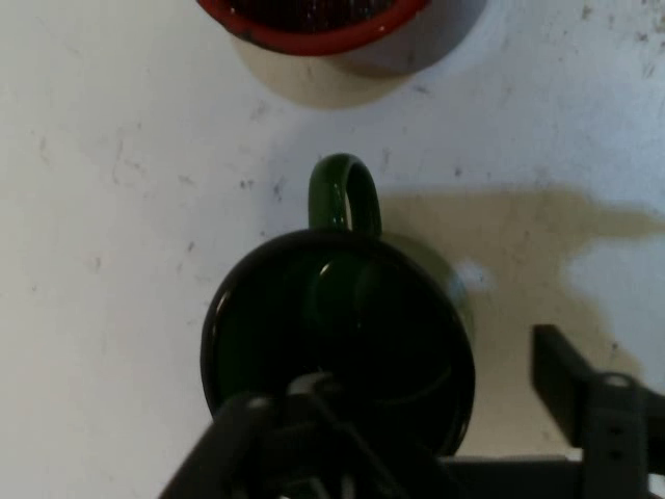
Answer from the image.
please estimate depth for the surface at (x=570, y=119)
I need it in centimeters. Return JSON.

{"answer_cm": 24}

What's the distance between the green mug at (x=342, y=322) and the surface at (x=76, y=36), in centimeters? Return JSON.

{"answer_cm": 20}

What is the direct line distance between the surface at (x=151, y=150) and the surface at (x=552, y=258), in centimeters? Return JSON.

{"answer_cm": 19}

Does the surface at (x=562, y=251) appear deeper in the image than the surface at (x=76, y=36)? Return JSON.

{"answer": false}

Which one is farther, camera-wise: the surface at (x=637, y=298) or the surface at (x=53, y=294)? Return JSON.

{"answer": "surface at (x=53, y=294)"}

